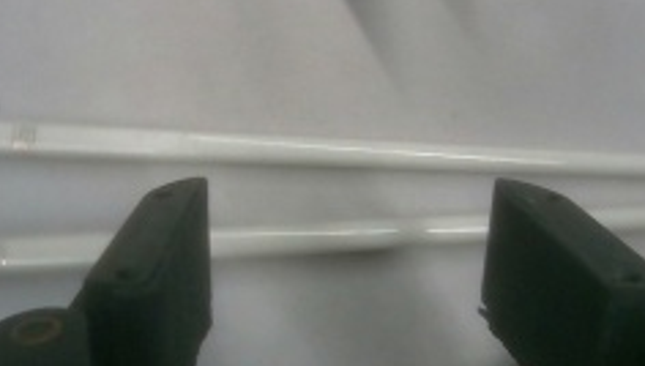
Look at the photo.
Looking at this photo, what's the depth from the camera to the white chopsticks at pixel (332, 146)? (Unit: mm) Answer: about 138 mm
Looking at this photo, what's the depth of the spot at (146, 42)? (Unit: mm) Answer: about 137 mm
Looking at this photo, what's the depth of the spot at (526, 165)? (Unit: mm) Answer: about 143 mm
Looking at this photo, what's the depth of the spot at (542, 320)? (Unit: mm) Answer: about 83 mm
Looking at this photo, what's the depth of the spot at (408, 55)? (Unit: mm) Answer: about 143 mm
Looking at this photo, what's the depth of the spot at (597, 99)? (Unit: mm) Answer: about 146 mm
